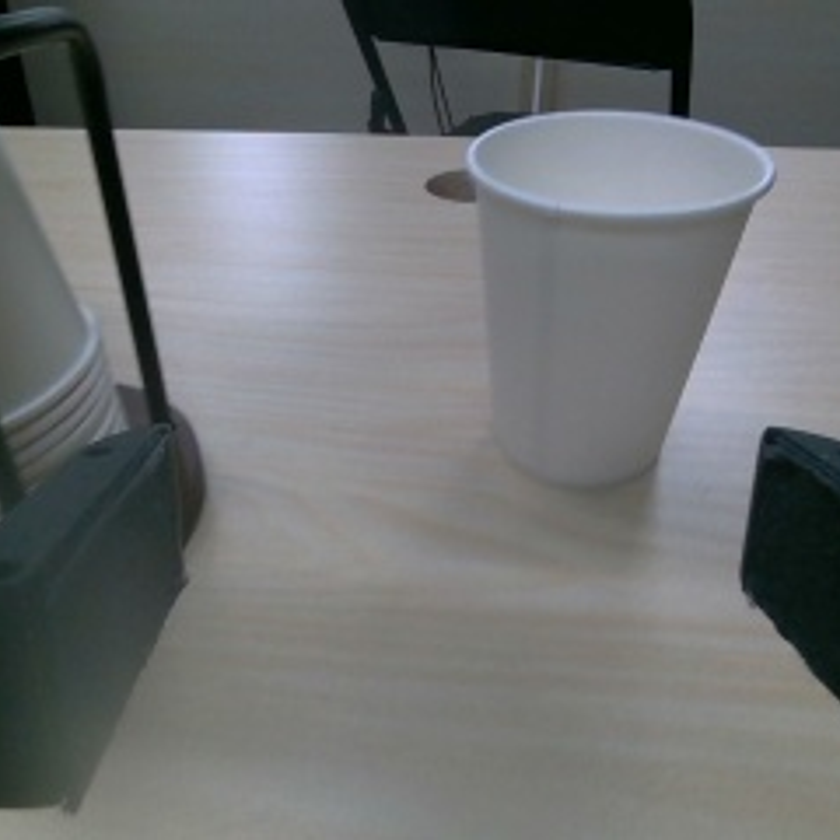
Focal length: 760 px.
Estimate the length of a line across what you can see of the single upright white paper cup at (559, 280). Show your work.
True span ≈ 10.3 cm
Edges: (495, 437), (629, 114)
Apparent span = √((629 - 495)² + (437 - 114)²) = 350 px
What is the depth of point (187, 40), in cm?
149.9
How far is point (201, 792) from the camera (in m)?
0.156
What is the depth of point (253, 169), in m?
0.452
